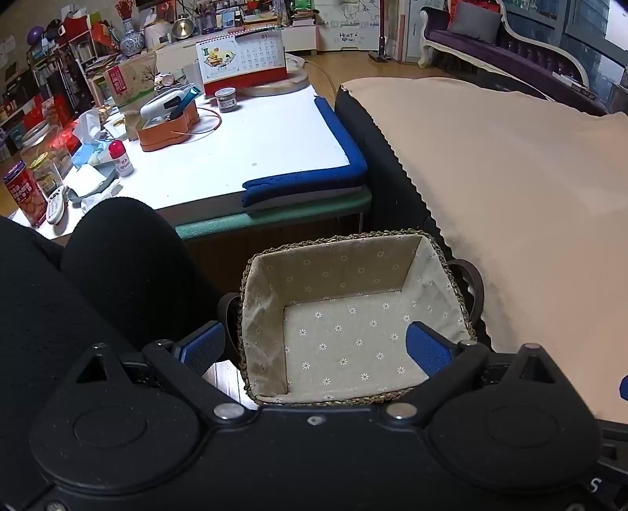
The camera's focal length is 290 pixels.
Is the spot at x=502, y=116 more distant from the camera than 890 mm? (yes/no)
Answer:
no
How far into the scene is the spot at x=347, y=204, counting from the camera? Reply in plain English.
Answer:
The photo places the spot at x=347, y=204 at a depth of 514 mm.
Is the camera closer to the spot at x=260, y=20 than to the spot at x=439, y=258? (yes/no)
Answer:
no
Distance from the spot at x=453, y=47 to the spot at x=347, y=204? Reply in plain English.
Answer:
From the spot at x=347, y=204 to the spot at x=453, y=47 it is 1970 mm.
